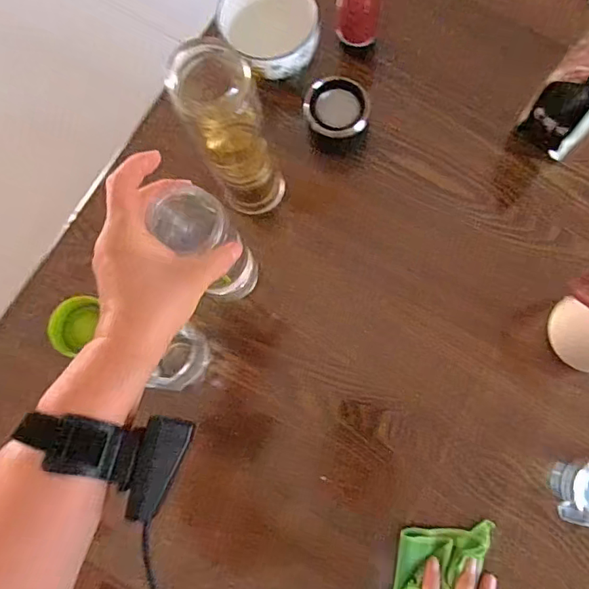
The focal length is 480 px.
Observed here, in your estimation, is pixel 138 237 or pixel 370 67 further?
pixel 370 67

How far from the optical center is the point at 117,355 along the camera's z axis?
34.2 cm

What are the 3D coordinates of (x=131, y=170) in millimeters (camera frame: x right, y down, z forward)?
(-118, -91, 379)

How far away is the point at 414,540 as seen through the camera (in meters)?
0.469

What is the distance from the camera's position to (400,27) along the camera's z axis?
0.604 m

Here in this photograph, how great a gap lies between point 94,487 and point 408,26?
0.600 m

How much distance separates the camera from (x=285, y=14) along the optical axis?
60.2 cm

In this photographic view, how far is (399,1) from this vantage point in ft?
1.943

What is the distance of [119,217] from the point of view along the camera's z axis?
361mm

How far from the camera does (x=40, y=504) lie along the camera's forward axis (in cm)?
29.5

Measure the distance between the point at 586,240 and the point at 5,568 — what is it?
1.974 ft

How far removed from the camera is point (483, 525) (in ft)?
1.548

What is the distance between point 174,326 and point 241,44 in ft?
1.365

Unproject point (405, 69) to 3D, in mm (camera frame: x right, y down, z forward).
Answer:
(145, -289, 621)

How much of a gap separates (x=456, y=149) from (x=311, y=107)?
20.0cm

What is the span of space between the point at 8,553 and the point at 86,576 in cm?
26.2

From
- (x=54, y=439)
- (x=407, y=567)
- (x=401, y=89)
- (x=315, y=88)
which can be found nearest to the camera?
(x=54, y=439)

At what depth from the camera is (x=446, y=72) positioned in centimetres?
60.3

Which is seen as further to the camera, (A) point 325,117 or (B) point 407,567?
(A) point 325,117

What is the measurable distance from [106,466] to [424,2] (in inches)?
23.72

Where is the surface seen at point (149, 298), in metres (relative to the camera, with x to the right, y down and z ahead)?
(-0.100, 0.003, 0.357)

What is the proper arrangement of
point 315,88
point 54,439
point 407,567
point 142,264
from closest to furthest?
point 54,439, point 142,264, point 407,567, point 315,88
